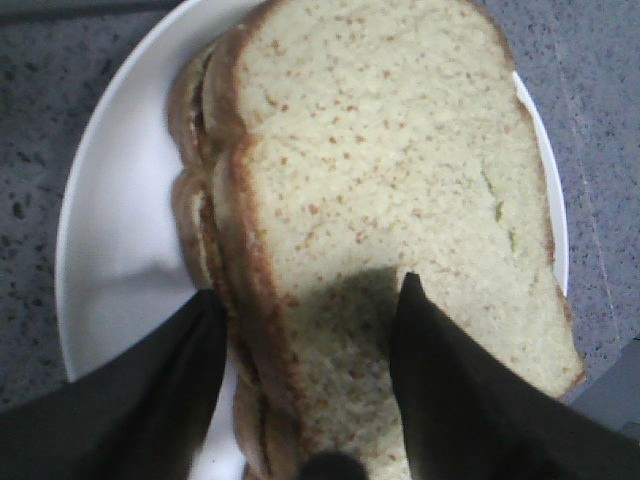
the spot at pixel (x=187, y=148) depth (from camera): 12.7 centimetres
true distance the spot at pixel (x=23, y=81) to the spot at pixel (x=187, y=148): 4.2 centimetres
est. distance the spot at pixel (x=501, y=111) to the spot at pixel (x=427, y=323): 8.2 centimetres
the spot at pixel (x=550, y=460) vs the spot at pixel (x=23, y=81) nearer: The spot at pixel (x=550, y=460)
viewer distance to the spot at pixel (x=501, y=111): 15.4 centimetres
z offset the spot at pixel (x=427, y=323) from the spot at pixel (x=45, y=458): 4.7 centimetres
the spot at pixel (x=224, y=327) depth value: 11.9 centimetres
